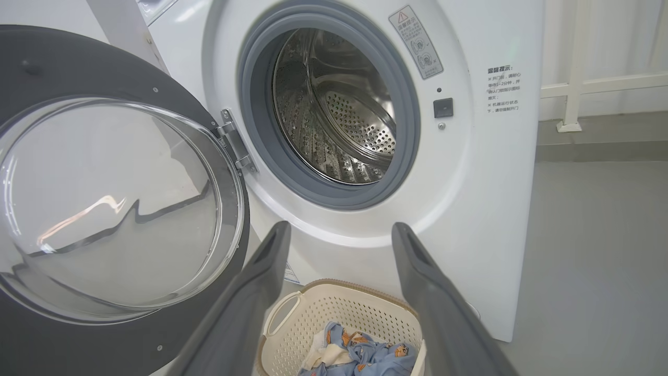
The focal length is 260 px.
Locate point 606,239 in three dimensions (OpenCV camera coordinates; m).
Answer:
(0.633, 0.119, 0.565)

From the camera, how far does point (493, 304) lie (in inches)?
15.89

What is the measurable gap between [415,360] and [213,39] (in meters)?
0.613

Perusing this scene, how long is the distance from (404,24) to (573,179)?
82.1 centimetres

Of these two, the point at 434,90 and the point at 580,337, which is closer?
the point at 434,90

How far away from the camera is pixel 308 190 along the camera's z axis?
1.583ft

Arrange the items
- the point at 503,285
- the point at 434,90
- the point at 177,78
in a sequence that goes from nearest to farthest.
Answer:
the point at 434,90 → the point at 503,285 → the point at 177,78

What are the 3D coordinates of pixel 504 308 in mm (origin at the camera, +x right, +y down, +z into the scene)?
(272, 190, 398)

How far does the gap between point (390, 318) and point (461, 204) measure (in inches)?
10.56

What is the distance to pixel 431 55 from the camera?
274 millimetres

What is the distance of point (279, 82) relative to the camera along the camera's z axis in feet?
1.652

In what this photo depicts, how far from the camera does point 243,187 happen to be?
0.524 metres

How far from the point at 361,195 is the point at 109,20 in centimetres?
161.2

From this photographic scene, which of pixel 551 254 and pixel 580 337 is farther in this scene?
pixel 551 254

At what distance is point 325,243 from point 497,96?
393mm

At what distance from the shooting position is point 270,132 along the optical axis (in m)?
0.494

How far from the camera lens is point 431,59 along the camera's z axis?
0.276 metres

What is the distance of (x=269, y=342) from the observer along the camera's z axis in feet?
1.537

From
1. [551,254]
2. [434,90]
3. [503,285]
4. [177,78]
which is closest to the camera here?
[434,90]

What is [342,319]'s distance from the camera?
1.895 feet

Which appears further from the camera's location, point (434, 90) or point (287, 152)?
point (287, 152)

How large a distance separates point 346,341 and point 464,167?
0.353 meters

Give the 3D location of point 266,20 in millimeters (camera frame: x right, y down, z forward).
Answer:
(-90, -230, 346)
